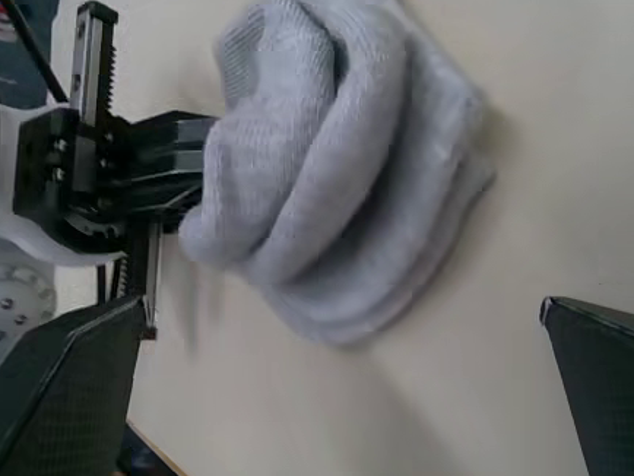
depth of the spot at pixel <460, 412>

~0.127 m

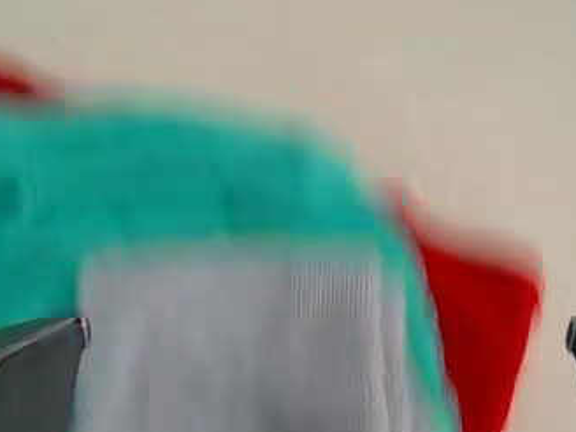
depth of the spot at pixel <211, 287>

~0.215 m

